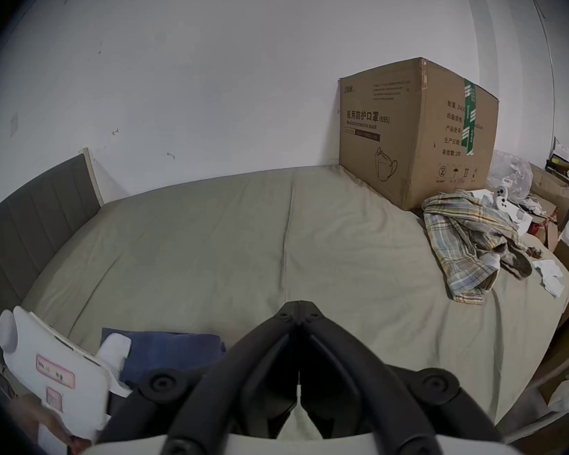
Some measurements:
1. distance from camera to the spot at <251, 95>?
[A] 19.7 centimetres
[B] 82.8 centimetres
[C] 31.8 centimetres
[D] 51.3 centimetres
B
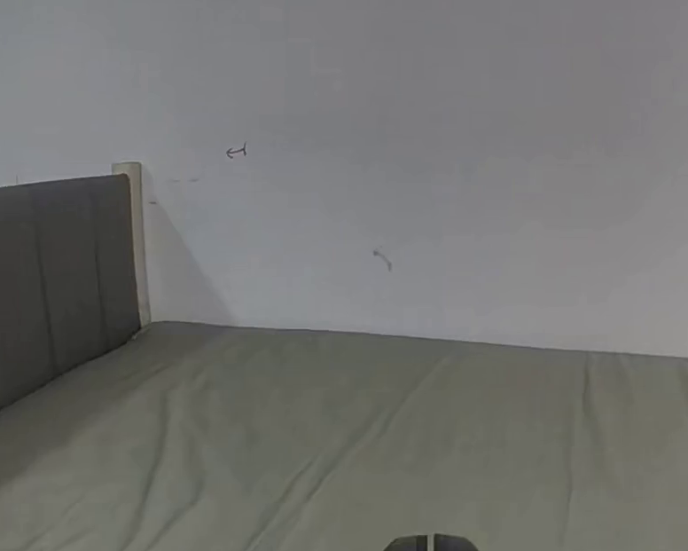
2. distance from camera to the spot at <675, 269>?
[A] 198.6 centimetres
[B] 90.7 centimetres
B
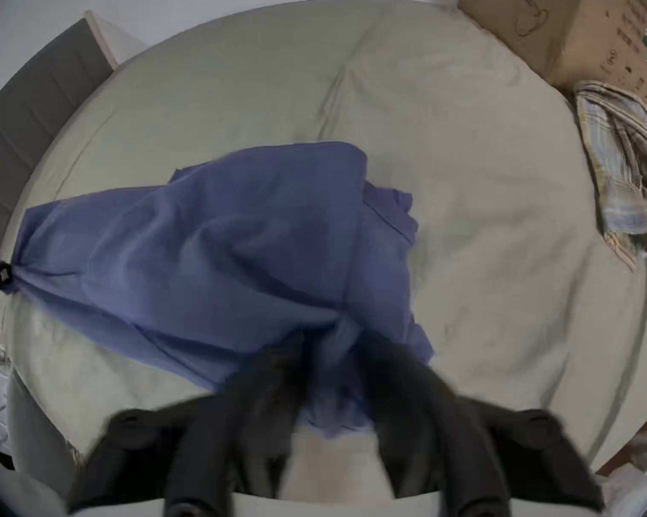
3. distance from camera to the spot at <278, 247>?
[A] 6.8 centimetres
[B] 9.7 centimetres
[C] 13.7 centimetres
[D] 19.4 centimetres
C
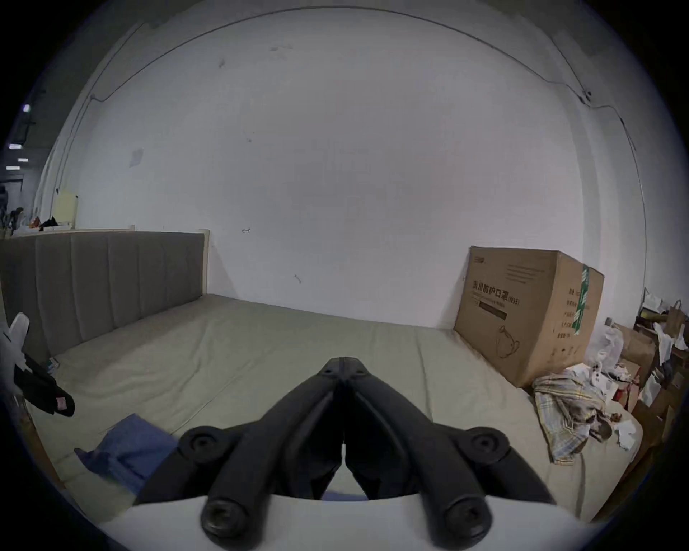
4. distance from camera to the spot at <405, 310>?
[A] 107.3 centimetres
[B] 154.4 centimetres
A
